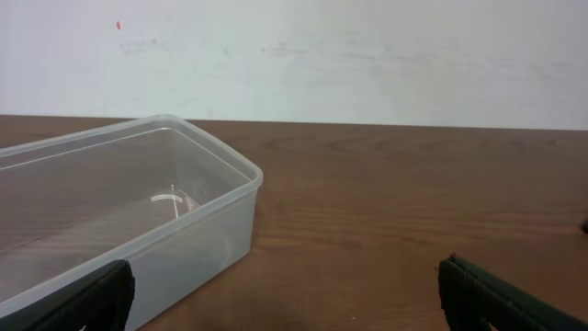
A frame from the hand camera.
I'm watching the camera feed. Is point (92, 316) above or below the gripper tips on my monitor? below
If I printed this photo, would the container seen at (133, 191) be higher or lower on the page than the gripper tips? higher
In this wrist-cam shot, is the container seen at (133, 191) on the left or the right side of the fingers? left
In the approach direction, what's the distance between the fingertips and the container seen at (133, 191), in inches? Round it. 9
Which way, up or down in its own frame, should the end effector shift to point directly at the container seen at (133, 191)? down
